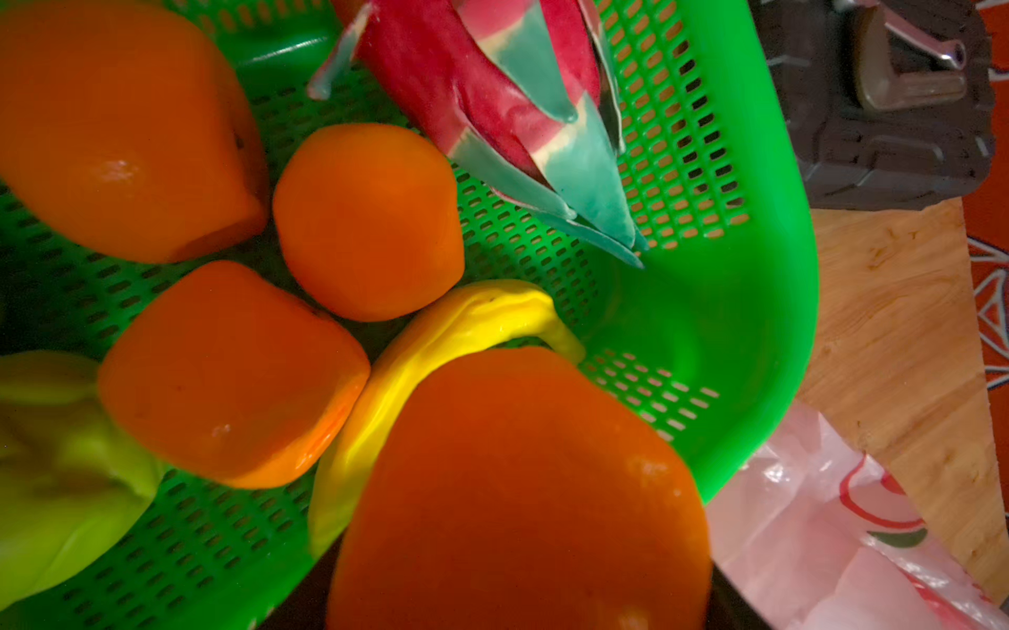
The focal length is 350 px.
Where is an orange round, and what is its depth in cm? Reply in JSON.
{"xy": [366, 213], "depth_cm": 12.6}
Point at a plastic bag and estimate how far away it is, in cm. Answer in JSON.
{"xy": [867, 558], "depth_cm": 18.6}
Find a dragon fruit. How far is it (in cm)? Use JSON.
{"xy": [495, 73], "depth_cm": 11.9}
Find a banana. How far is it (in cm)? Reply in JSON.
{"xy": [495, 311], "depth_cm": 16.5}
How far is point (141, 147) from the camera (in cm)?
9.9
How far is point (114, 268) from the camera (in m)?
0.14
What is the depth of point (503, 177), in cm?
14.7
